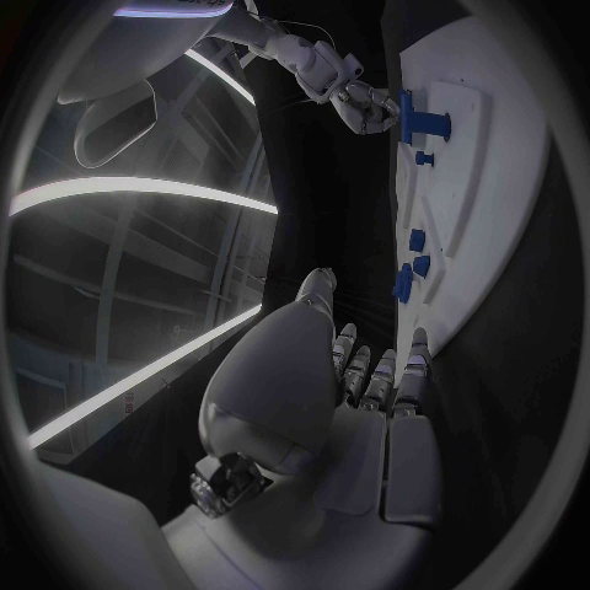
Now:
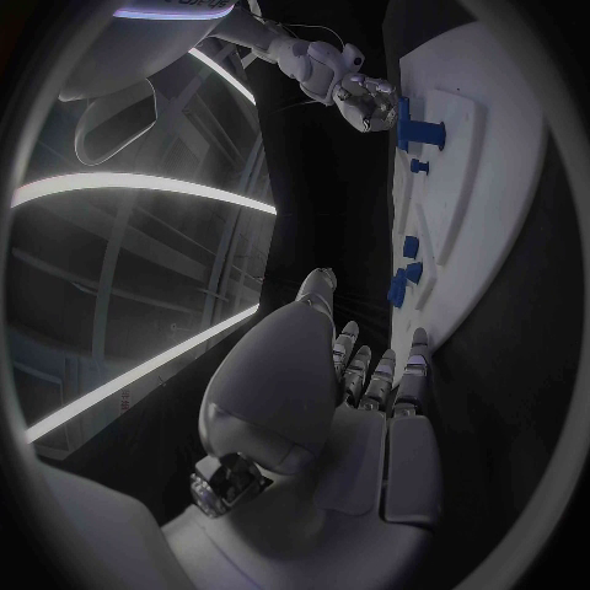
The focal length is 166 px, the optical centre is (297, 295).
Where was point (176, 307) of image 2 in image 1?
[179, 309]
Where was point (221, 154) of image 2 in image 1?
[221, 155]
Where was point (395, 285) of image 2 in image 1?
[401, 280]
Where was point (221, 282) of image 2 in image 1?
[224, 283]
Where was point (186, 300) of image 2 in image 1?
[188, 302]
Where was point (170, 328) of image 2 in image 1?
[173, 330]
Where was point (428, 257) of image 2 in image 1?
[435, 250]
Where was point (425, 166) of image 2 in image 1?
[430, 158]
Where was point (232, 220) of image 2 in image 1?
[234, 221]
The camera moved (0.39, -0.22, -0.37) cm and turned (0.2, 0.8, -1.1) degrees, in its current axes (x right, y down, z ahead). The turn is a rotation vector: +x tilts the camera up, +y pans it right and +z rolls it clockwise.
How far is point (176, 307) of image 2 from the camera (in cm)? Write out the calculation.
Match in image 1: (179, 309)
Lens distortion: too large to triangulate
Depth ≈ 177.4 cm
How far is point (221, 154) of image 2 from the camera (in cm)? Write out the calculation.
Match in image 1: (221, 155)
Lens distortion: too large to triangulate
Depth ≈ 209.0 cm
